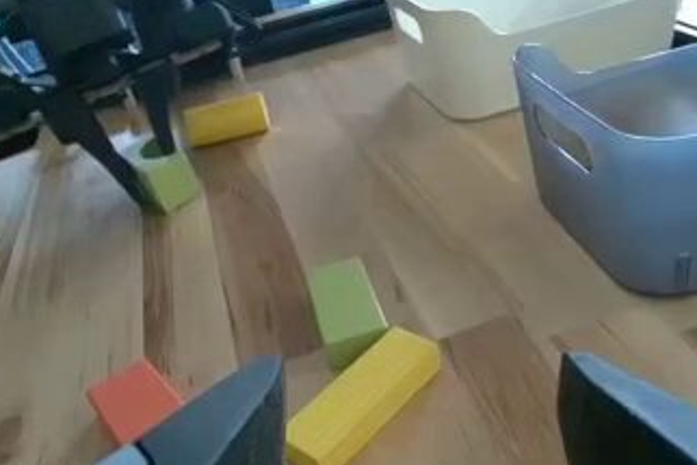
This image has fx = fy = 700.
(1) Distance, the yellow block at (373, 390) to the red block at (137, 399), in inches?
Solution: about 4.0 inches
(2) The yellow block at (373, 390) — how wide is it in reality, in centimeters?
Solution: about 2.6 centimeters
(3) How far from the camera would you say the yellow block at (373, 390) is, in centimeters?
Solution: about 28.0 centimeters
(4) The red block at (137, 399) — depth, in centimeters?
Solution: about 29.8 centimeters
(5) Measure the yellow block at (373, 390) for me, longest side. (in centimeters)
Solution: about 7.5 centimeters
